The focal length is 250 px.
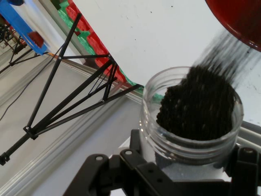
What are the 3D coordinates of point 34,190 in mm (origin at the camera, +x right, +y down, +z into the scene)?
(-416, 398, 1073)

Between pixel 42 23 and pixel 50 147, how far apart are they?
0.753m

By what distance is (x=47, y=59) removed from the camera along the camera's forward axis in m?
2.655

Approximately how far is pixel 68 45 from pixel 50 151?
55.9 cm

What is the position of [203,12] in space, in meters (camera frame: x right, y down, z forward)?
(0.107, -0.125, 0.364)

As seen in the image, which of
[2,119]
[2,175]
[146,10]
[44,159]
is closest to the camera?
[146,10]

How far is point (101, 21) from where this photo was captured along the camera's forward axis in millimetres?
705

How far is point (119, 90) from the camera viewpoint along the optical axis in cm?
121.5

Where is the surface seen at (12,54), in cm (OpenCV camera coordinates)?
(-161.1, -59.6, 340.9)

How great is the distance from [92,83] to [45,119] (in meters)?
0.624

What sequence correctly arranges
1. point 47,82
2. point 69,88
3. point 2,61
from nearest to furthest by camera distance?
point 47,82 → point 69,88 → point 2,61

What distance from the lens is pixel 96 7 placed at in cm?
66.1

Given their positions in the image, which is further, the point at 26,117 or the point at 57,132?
the point at 26,117

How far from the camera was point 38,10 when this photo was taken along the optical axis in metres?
1.286

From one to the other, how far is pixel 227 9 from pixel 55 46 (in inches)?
62.74

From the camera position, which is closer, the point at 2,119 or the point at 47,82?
the point at 47,82

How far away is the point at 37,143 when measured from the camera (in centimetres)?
130.2

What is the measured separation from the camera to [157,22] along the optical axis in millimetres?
482

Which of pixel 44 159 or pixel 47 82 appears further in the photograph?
pixel 44 159

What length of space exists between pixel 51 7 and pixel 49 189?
2.899 ft

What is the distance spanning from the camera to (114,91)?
1.227 meters

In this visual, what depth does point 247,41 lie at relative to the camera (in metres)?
0.255

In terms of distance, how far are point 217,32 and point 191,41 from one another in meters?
0.070
